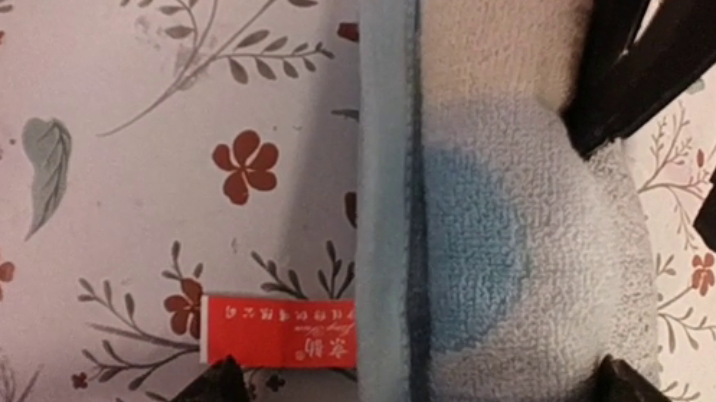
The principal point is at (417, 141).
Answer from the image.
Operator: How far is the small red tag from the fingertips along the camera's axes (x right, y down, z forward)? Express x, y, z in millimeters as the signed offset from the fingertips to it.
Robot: (-32, -8, 8)
